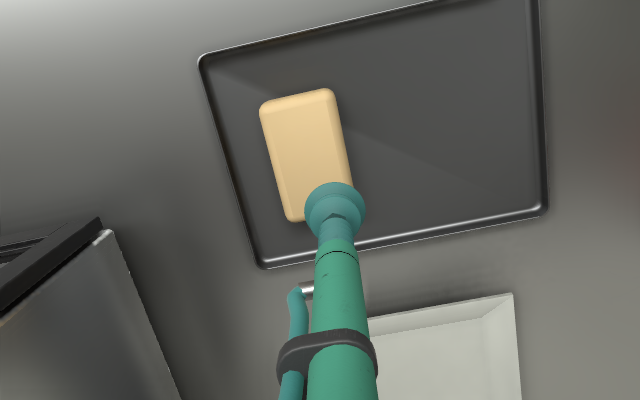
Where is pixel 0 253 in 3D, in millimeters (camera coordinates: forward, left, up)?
(340, 252, -42)

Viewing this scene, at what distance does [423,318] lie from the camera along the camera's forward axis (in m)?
0.40

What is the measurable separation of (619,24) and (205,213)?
1.206 ft

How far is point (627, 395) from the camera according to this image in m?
0.45

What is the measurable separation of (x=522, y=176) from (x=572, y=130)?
53 mm

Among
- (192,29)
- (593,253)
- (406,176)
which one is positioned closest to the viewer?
(192,29)

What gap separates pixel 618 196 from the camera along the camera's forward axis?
0.38 m

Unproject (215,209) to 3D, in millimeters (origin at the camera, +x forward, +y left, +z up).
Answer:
(385, 93, -8)

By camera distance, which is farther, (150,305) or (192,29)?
(150,305)

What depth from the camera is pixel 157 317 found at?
1.387 feet

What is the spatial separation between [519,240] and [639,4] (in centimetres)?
20.5

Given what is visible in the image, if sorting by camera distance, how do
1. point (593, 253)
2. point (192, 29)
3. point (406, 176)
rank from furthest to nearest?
1. point (593, 253)
2. point (406, 176)
3. point (192, 29)

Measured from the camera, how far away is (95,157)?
1.216ft

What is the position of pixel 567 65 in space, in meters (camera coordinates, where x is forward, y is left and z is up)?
(0.342, -0.196, 0.107)

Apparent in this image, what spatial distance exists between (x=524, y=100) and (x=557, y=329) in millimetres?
230

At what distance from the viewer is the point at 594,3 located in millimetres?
327

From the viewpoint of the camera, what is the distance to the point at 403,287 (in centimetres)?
40.9

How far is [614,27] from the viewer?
0.33 m

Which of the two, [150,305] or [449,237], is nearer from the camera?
[449,237]

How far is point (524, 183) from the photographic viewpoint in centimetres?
37.2

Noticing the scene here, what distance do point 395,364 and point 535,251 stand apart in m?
0.17

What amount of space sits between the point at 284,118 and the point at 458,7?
15.7 cm

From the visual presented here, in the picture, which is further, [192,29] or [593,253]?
[593,253]
